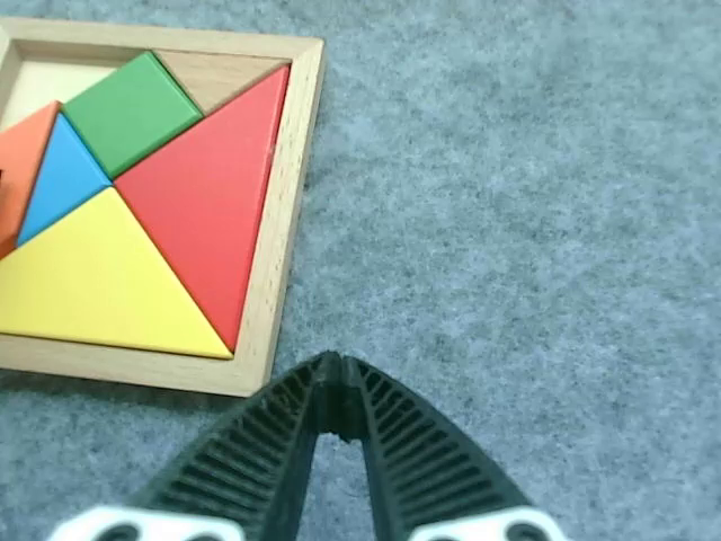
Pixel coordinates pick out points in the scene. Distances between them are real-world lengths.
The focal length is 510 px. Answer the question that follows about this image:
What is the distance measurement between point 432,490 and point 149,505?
44 millimetres

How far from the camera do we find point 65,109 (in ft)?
0.544

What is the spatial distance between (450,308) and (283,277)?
0.051 m

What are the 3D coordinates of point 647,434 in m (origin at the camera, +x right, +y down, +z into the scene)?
(0.076, 0.045, 0.141)

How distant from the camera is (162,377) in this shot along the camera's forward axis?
0.142m

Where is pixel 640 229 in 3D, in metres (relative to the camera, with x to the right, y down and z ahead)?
(0.082, -0.013, 0.158)

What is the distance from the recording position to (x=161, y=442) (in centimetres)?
14.4

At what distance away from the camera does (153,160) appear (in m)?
0.159

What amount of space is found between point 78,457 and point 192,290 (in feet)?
0.184

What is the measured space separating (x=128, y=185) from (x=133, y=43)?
0.054 meters

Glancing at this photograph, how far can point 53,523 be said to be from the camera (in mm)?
139

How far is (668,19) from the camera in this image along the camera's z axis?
0.181m

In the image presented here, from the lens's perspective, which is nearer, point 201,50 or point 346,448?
point 346,448

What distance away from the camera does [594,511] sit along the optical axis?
13.6 centimetres

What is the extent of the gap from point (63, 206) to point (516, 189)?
0.141m

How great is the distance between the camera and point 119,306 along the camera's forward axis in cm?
14.7

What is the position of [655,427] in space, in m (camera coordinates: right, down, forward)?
(0.078, 0.043, 0.141)

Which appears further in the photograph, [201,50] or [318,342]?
[201,50]

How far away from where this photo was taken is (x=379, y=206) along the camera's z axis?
162 mm

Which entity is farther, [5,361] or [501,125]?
[501,125]

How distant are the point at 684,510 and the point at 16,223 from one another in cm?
20.8
